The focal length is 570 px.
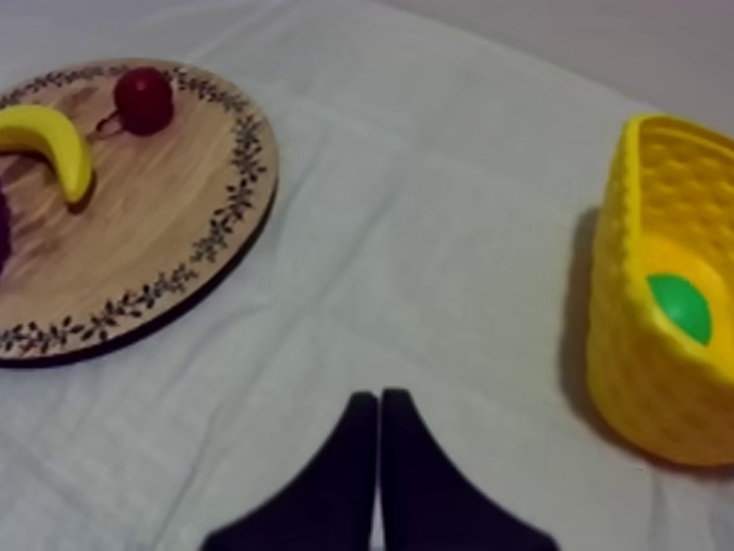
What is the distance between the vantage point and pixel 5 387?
263 mm

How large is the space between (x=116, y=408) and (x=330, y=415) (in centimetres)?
11.2

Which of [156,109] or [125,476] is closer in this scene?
[125,476]

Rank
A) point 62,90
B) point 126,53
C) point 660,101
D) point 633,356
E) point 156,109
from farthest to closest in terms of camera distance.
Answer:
1. point 660,101
2. point 126,53
3. point 62,90
4. point 156,109
5. point 633,356

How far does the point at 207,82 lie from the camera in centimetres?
43.8

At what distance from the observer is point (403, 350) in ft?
1.033

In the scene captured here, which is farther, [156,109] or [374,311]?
[156,109]

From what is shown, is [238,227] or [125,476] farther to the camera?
[238,227]

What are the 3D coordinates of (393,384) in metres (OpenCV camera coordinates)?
(0.014, 0.058, 0.301)

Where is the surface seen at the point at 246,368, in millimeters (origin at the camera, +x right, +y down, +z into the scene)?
(-64, 49, 296)

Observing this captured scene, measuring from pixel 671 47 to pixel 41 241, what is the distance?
58.6 centimetres

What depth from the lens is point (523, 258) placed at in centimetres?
37.0

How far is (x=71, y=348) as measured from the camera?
0.273 meters

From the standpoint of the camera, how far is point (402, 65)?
0.505m

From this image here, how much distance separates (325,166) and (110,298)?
18.0cm

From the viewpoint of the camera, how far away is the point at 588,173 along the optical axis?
17.32 inches

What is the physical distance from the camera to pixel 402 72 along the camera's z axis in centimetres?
49.8

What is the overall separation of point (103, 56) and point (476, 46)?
0.374 metres

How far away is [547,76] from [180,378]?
452 mm

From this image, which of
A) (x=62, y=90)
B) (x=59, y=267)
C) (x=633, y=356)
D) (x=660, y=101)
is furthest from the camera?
(x=660, y=101)

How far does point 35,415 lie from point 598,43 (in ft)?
1.912

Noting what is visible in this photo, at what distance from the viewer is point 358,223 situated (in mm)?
372

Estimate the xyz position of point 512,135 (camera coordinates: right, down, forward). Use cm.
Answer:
(12.1, -11.8, 45.7)
